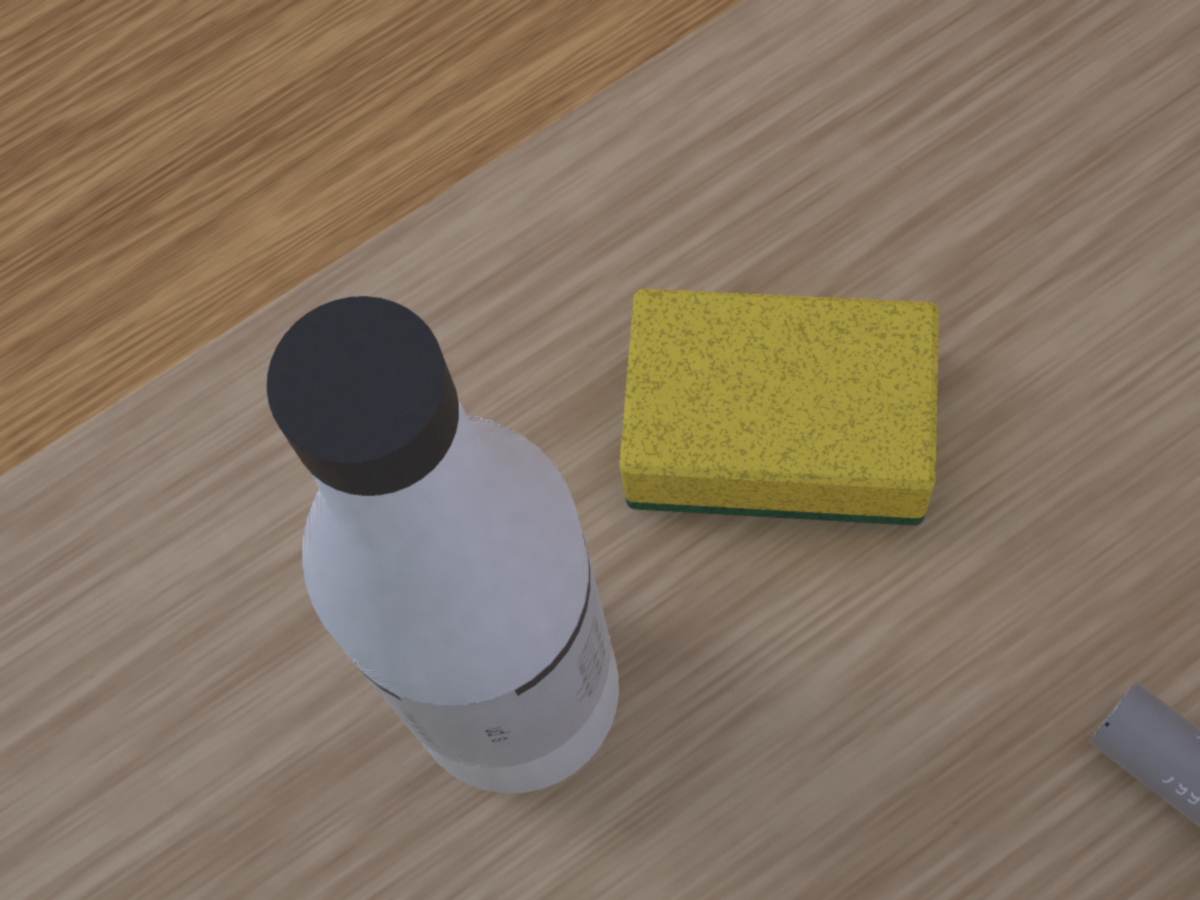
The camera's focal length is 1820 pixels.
Which is at a greater distance from the camera, the bottle at <443, 552> or the sponge at <781, 406>?

sponge

700 mm — is point <483, 774> closer than that to the camera?

Yes.

What's the distance to point <510, 765> from the camera position? (Unit: mm) Just the number.

470

Estimate how far from the lens point <1178, 809> is. (Unit: mm) Just the number.

485

